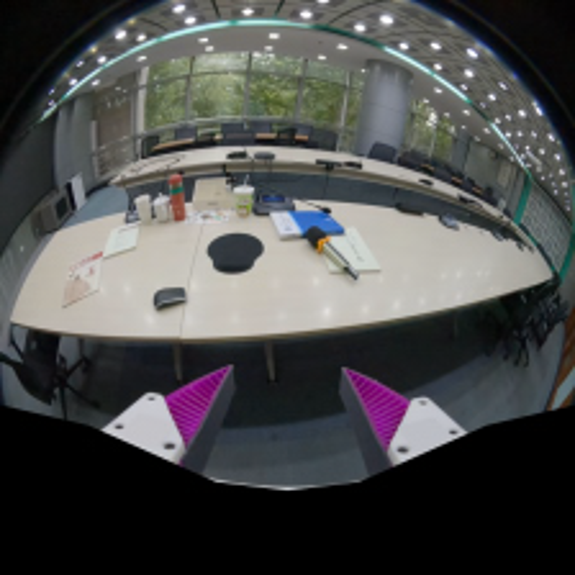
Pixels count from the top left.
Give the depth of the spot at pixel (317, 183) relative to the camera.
Depth: 114.4 inches.
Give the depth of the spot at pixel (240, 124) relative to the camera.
Depth: 148.6 inches.
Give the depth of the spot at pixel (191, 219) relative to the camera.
Depth: 37.7 inches.
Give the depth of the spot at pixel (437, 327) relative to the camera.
Depth: 65.6 inches.
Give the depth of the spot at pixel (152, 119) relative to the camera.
Depth: 134.6 inches.
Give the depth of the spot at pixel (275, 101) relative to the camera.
Depth: 158.6 inches.
